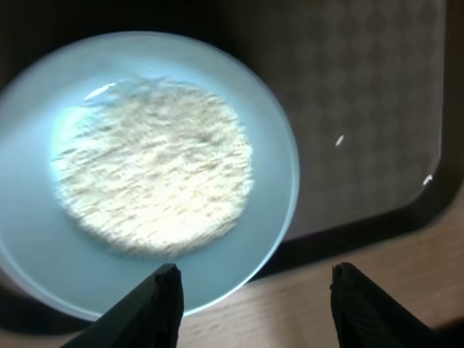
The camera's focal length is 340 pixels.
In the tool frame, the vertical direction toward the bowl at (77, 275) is down.
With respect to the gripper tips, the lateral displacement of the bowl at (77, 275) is 75 millimeters to the left.
